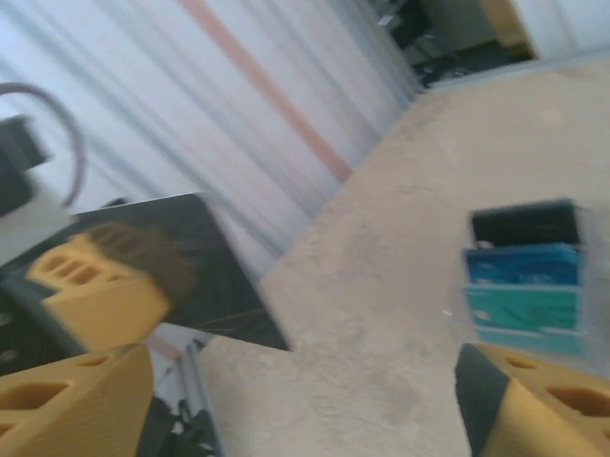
camera range gap the surface at (498, 250) over the surface at (484, 379) = 24 cm
the surface at (451, 20) depth from viewpoint = 252 cm
shallower of the surface at (455, 425) and the surface at (125, 246) = the surface at (125, 246)
the surface at (297, 135) farther than the surface at (41, 215) by = 61 cm
real distance the surface at (455, 425) to the surface at (297, 135) = 61 cm
real distance the surface at (498, 250) to the surface at (125, 246) = 30 cm
